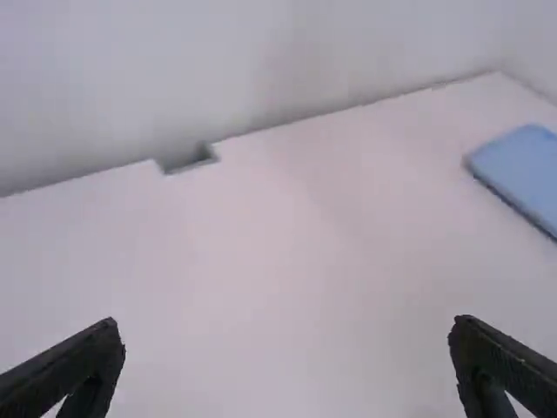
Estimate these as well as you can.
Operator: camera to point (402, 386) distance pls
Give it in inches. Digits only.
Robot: 10.8
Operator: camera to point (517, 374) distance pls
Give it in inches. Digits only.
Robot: 2.7
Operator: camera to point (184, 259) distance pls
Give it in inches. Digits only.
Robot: 11.9
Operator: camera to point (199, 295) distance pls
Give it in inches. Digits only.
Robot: 11.2
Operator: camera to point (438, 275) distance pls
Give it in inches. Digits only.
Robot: 14.1
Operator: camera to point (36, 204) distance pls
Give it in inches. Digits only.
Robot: 11.9
